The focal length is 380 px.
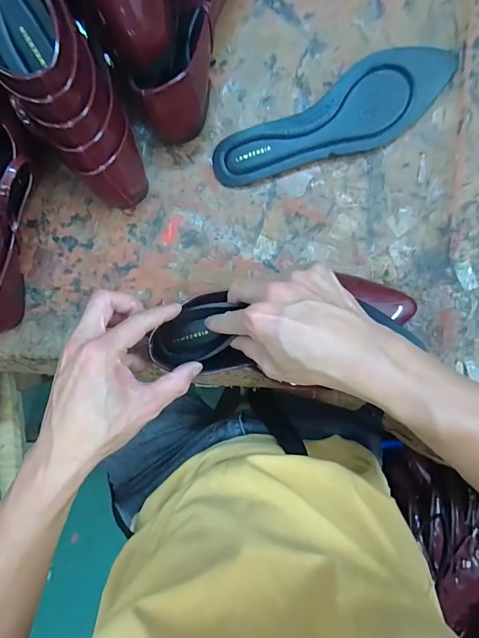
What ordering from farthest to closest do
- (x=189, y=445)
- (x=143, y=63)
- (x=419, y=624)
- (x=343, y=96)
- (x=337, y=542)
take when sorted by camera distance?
(x=189, y=445) → (x=343, y=96) → (x=143, y=63) → (x=337, y=542) → (x=419, y=624)

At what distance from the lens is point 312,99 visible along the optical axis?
1.316 ft

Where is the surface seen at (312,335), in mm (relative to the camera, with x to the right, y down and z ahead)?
(54, 12, 277)

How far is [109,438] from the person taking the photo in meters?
0.28

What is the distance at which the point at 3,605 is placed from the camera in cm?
26.9

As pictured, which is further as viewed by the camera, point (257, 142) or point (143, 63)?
point (257, 142)

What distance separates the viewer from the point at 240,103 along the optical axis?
0.41 meters

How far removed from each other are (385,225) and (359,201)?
0.121 ft

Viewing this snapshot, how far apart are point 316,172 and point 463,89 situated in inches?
6.32

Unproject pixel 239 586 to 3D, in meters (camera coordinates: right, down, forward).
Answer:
(0.000, 0.189, 0.268)

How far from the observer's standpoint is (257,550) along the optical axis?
0.30 meters

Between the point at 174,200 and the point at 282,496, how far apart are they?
0.32m

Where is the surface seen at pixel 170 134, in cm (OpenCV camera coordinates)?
(-7.0, -19.0, 39.0)

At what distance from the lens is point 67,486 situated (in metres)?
0.28

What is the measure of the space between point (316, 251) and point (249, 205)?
0.09 meters

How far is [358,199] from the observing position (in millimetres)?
400

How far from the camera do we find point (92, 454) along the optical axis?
0.28m

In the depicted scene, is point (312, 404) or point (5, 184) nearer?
point (5, 184)

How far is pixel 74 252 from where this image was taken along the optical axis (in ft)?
1.39

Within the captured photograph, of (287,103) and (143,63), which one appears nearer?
(143,63)

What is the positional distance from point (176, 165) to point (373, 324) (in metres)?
0.27

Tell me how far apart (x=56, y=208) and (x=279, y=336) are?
30.8cm

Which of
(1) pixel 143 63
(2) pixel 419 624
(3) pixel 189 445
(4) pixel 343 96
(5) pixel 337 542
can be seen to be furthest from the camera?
(3) pixel 189 445
